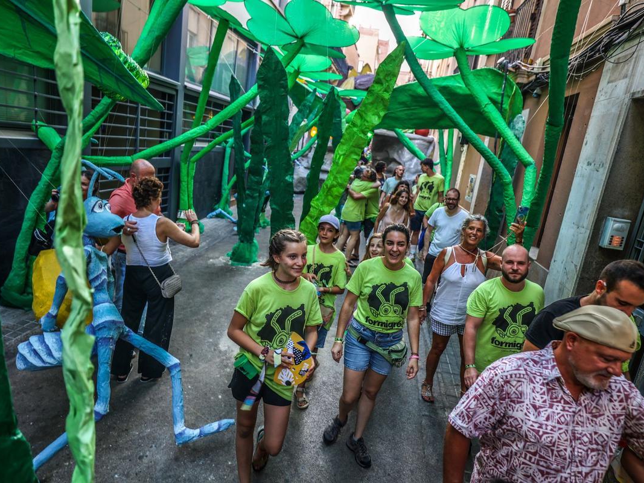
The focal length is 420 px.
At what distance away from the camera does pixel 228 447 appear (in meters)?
2.89

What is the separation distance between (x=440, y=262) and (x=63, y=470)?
305 cm

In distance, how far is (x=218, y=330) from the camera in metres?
4.59

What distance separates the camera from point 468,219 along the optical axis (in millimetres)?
3584

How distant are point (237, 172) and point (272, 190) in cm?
345

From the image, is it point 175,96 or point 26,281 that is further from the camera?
point 175,96

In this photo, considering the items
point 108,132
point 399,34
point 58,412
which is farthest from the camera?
point 108,132

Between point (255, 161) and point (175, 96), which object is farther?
point (175, 96)

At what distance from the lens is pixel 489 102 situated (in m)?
4.33

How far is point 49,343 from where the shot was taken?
2383mm

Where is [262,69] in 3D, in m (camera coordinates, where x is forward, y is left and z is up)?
(4.03, 0.58, 1.66)

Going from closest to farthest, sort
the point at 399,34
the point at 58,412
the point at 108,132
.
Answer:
the point at 58,412 < the point at 399,34 < the point at 108,132

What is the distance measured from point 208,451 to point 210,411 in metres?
0.44

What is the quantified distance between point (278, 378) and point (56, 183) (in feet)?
11.1

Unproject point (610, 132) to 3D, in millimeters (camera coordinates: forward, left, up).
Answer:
(4468, -3106, 1173)

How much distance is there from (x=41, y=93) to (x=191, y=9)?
4.71 metres

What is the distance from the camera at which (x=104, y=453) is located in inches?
106

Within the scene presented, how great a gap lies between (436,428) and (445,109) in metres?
3.02

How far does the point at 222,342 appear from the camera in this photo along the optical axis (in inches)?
170

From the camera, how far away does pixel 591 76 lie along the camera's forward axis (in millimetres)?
5285

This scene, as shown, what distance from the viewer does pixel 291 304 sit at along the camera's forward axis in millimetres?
2418

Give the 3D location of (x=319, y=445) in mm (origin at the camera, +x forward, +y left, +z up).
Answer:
(3047, 18, -1492)

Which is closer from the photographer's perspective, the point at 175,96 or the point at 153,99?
the point at 153,99
